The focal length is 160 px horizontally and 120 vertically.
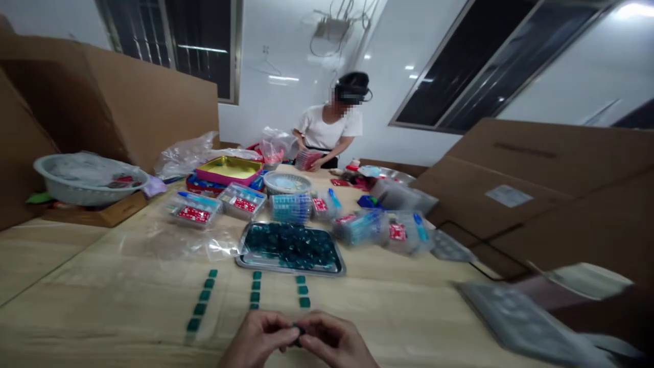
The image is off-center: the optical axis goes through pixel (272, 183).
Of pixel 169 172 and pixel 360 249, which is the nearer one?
pixel 360 249

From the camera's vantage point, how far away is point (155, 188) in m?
0.620

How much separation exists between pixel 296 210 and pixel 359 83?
0.933 metres

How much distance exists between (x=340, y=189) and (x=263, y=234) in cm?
62.8

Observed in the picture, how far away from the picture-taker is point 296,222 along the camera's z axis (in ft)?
1.931

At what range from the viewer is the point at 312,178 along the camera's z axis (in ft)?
3.478

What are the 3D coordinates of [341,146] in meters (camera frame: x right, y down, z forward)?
(0.487, -0.347, 1.128)

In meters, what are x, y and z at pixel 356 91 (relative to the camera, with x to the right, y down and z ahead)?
(0.449, -0.653, 0.852)

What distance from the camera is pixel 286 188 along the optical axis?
0.721m

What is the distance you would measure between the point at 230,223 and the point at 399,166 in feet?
8.813

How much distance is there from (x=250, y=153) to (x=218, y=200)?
418 millimetres

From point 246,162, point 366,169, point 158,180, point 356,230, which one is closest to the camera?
point 356,230

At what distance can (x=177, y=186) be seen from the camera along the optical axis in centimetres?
76.2

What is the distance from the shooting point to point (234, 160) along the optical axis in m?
0.856

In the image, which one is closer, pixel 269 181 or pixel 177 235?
pixel 177 235

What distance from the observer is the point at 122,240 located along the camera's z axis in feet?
1.475

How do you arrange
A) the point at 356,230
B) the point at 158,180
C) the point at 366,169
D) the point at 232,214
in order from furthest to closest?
1. the point at 366,169
2. the point at 158,180
3. the point at 232,214
4. the point at 356,230

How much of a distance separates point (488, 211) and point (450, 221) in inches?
5.45

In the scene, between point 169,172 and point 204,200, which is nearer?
point 204,200

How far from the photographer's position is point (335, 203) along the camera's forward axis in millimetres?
591

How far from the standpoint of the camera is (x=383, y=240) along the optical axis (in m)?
0.552

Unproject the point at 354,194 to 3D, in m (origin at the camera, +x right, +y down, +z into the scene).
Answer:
(0.476, 0.083, 0.928)

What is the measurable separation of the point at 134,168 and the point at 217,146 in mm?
730
